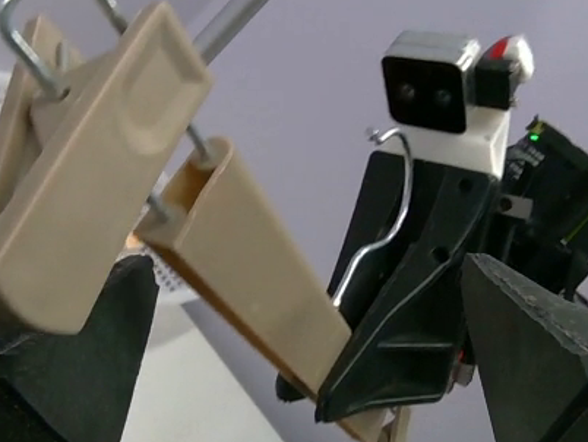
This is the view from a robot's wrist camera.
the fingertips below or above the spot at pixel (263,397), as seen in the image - above
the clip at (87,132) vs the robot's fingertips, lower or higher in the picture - higher
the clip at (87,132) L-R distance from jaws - 29 millimeters to the left
